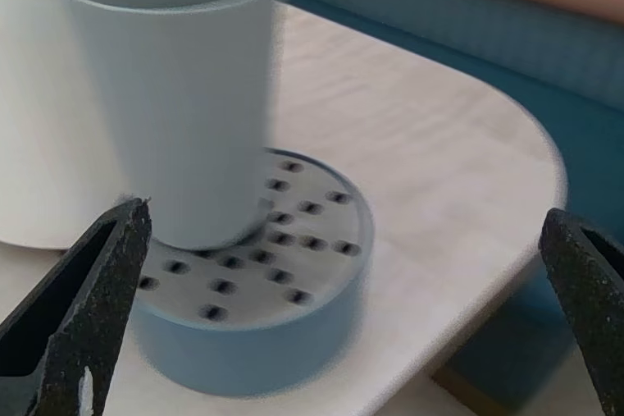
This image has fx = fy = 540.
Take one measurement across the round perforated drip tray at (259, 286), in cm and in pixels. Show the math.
Real size ≈ 12.4 cm
Edge pixels: (155, 367), (366, 204)
Size in the image = √((366 - 155)² + (367 - 204)²) = 267 px
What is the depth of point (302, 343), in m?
0.228
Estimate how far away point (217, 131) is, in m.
0.194
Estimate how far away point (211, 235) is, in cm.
23.8
